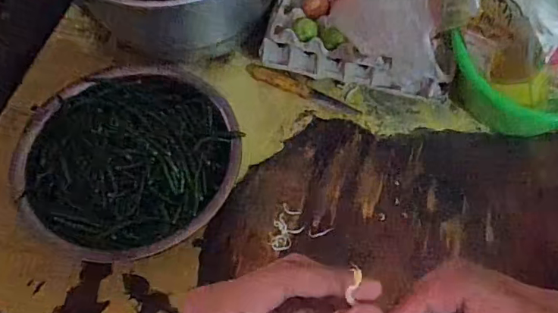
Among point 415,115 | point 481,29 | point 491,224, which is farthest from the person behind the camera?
point 415,115

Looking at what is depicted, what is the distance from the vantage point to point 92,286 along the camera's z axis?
0.763m

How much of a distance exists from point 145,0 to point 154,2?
12mm

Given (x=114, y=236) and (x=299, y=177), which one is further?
(x=299, y=177)

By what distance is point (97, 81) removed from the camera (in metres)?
0.762

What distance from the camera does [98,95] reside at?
73.8 cm

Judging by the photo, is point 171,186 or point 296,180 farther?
point 296,180

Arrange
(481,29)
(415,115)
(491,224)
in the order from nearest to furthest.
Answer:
(481,29), (491,224), (415,115)

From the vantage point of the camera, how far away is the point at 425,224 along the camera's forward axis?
758 millimetres

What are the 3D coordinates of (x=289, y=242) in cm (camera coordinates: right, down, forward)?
(1.7, 13.1, 75.1)

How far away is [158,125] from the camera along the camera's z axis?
0.711 meters

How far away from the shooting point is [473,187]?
0.773 m

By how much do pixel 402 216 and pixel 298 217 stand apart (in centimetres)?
16.6

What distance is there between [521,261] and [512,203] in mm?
94

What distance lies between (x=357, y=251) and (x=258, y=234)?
15.6 cm

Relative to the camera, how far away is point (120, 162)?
0.691m

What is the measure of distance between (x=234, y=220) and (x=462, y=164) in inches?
15.18

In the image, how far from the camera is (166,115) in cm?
73.1

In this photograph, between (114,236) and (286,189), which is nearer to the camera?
(114,236)

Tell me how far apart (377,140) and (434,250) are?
0.660 ft

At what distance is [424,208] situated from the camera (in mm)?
767

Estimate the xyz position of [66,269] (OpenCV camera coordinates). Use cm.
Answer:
(-31.7, 16.8, 75.7)

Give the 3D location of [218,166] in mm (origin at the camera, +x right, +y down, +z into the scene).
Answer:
(-85, 14, 702)
